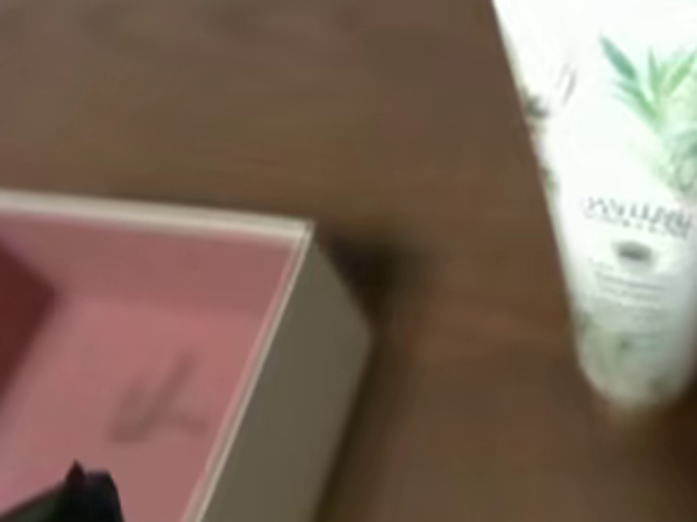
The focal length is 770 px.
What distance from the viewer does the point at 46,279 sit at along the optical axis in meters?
0.437

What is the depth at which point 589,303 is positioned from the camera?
10.04 inches

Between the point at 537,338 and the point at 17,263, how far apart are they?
261 millimetres

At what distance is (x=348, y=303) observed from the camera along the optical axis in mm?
349

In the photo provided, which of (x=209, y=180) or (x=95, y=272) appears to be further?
(x=209, y=180)

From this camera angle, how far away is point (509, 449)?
1.075ft

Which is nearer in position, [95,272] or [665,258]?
[665,258]

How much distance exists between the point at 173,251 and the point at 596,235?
20.4cm

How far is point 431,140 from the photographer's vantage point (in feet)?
1.458

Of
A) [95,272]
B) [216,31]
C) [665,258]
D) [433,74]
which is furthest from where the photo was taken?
[216,31]

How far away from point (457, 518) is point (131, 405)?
17.6cm

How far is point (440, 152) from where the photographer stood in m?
0.436

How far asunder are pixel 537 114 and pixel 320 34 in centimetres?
35.1

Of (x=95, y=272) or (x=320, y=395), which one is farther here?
(x=95, y=272)

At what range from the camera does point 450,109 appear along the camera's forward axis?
0.453 metres

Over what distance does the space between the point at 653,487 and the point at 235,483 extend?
0.165 meters

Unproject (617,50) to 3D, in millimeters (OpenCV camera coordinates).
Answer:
(64, -50, 174)

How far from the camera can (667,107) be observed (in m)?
0.178

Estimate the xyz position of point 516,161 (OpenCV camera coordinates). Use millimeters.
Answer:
(93, -55, 416)

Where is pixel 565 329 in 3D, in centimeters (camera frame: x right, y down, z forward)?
(10.3, 3.2, 35.0)

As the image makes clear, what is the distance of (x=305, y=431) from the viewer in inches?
12.61

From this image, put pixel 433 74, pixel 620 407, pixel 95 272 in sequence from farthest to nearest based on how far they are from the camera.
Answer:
pixel 433 74
pixel 95 272
pixel 620 407

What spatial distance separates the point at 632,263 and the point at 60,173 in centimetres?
40.0
